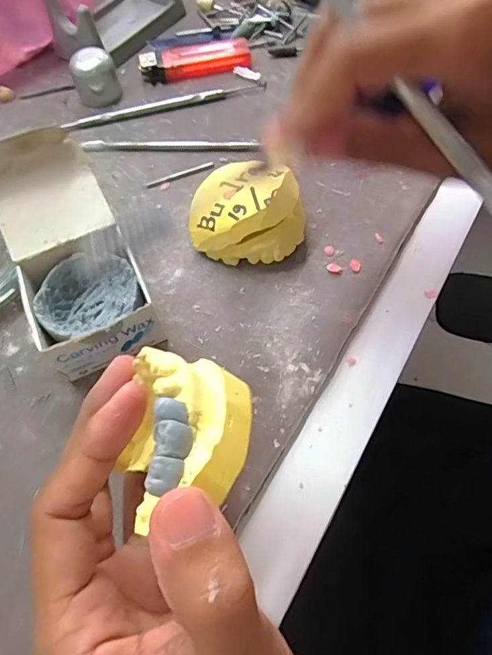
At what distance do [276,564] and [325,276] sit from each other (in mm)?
146

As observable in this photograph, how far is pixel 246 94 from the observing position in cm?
33.4

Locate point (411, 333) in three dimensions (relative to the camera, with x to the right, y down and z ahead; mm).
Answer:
(86, 3, 244)

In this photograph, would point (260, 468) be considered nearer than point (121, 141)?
Yes

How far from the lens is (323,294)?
0.253 meters

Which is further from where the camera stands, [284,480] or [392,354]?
[392,354]

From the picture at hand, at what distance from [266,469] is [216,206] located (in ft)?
0.443

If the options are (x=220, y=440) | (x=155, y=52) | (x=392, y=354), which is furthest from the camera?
(x=155, y=52)

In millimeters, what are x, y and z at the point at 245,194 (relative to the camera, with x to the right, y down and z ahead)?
(0, -68, 244)

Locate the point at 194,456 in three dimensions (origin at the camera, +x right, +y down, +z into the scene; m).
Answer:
(-0.014, 0.036, 0.128)

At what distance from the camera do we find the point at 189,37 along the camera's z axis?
0.368 metres

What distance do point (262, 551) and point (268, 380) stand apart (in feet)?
0.254

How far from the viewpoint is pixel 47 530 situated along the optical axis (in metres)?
0.134

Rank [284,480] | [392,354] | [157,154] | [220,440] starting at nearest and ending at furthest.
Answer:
[220,440] → [284,480] → [392,354] → [157,154]

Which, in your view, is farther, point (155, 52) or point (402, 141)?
point (155, 52)

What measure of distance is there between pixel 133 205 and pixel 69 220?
0.060 m

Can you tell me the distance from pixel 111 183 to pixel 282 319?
14.6 centimetres

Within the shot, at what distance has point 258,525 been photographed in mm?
200

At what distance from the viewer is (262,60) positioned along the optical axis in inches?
13.76

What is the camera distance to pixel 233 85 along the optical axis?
13.52 inches

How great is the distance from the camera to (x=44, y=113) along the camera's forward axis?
33.8cm

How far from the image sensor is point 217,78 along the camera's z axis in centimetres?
34.4

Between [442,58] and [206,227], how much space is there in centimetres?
13.1
